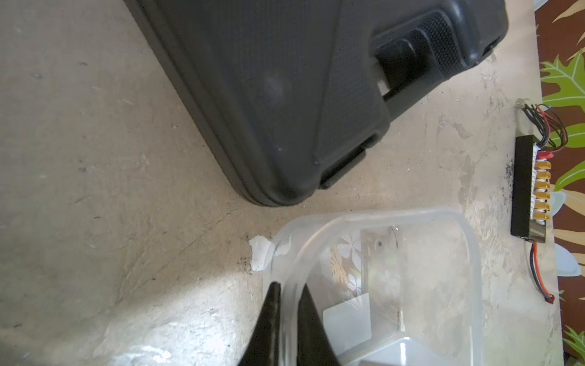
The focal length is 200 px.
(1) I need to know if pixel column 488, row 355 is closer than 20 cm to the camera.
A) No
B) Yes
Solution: A
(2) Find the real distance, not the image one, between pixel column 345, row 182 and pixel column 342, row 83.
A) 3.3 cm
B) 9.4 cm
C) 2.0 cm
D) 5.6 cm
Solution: B
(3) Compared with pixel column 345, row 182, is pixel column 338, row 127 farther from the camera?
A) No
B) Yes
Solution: A
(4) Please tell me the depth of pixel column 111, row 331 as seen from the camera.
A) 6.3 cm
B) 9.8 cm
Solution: B
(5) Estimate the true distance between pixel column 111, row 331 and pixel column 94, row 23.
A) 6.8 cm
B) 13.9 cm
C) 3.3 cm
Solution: B
